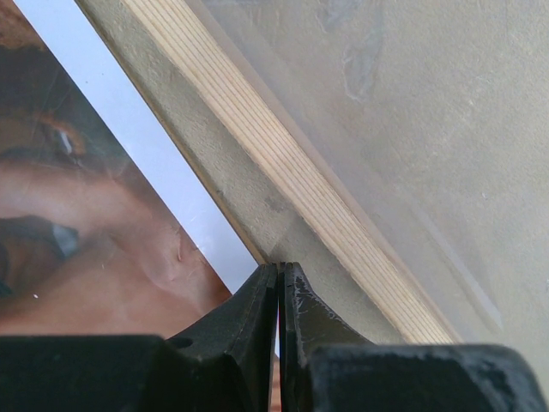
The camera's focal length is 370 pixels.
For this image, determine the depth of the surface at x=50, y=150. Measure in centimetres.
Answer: 13.7 centimetres
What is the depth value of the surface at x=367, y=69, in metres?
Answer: 0.139 metres
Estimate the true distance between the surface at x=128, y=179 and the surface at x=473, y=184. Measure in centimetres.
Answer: 14.0 centimetres
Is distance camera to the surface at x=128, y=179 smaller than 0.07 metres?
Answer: No
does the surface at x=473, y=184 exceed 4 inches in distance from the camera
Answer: Yes
